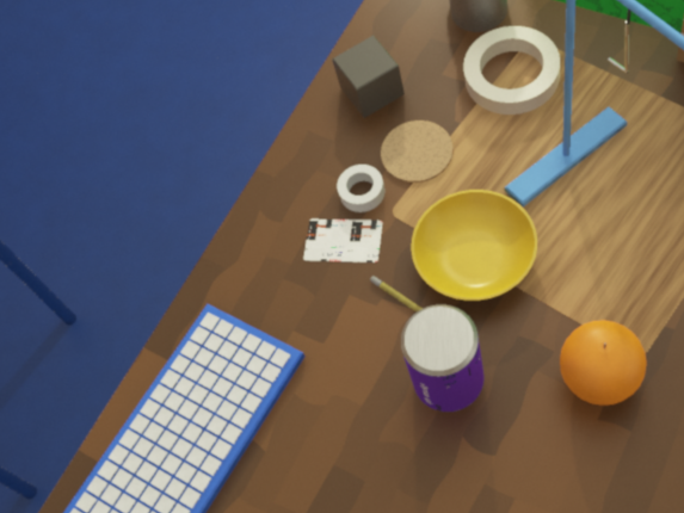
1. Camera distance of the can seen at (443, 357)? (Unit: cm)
about 94.2 centimeters
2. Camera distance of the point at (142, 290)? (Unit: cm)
about 220.7 centimeters
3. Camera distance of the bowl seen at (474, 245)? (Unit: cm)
about 111.0 centimeters
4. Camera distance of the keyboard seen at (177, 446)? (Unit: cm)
about 104.9 centimeters
